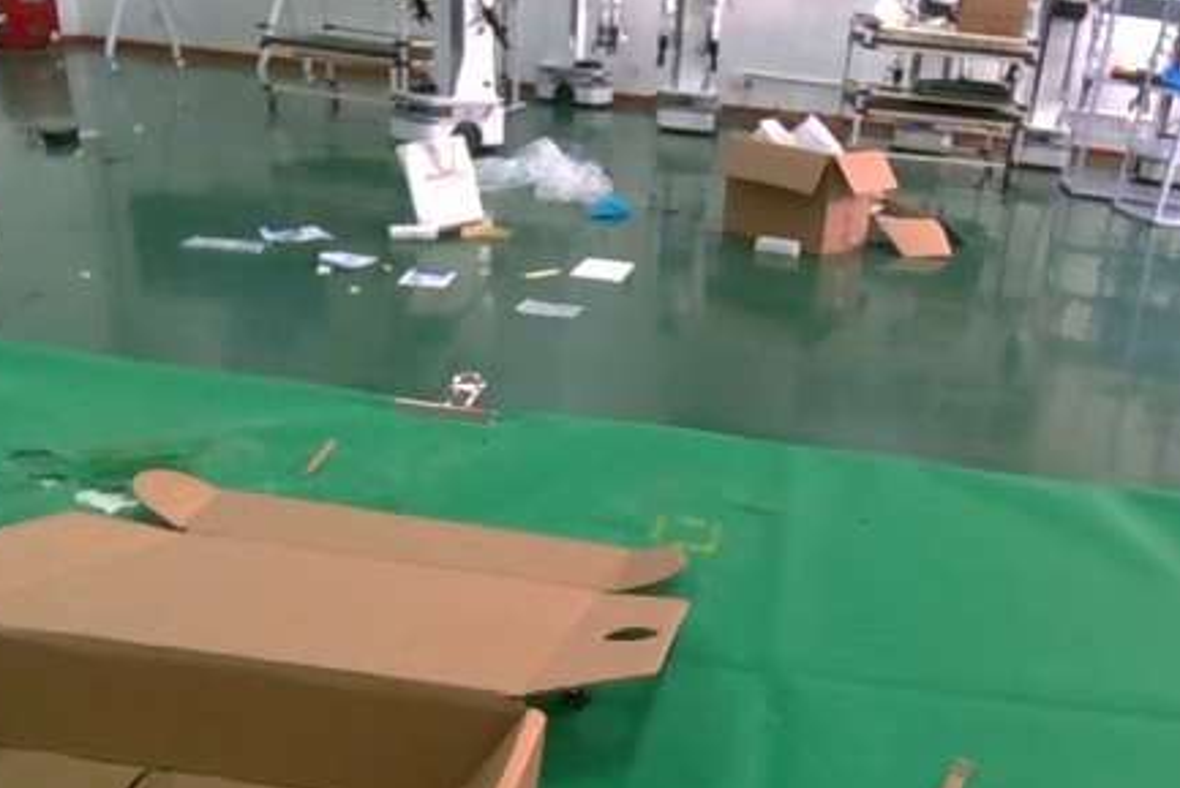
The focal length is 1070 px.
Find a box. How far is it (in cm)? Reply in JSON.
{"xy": [788, 192], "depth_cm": 414.6}
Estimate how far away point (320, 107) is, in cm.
560.1
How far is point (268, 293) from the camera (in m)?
3.190
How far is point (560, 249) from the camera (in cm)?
388.0
